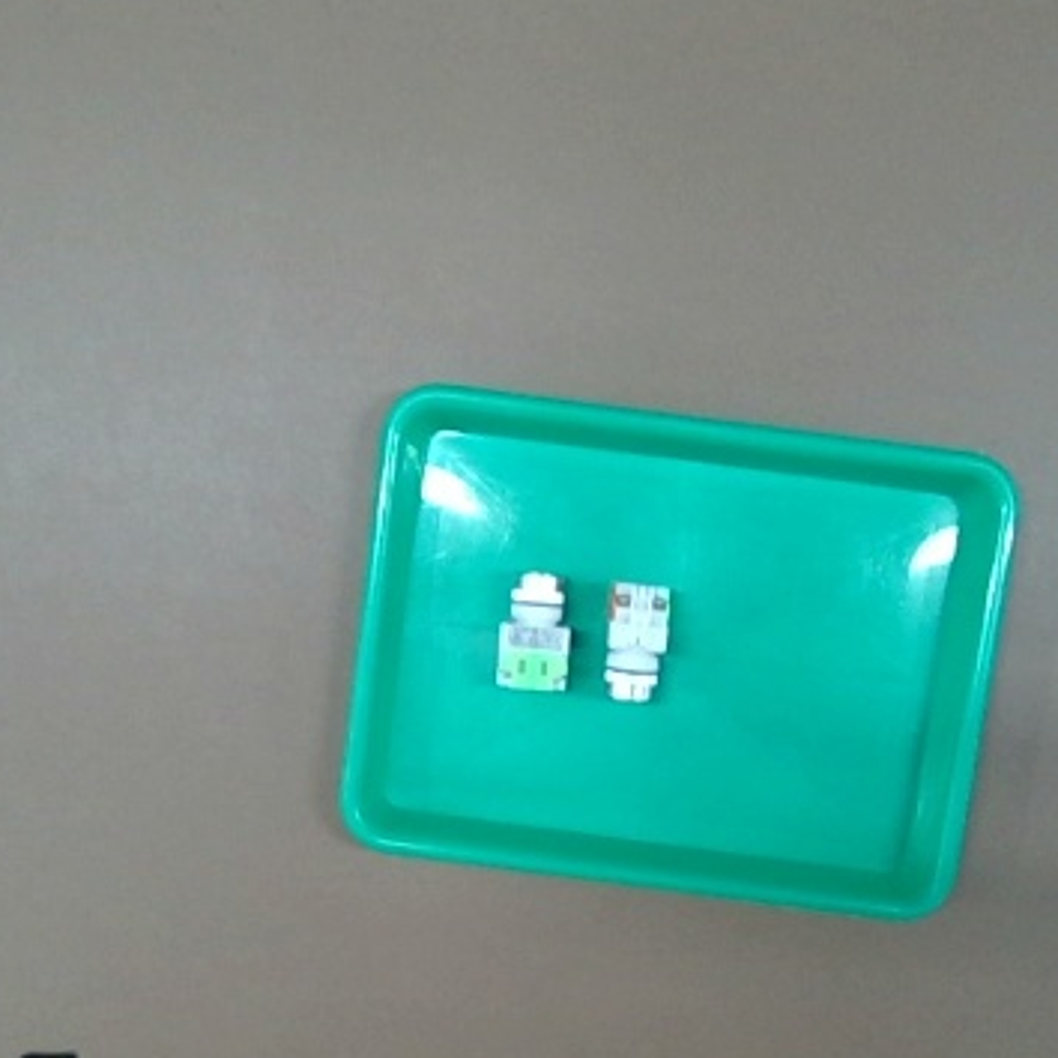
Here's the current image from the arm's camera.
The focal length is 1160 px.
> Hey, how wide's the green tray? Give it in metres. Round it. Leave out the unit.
0.34
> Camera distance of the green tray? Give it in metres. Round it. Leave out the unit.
0.65
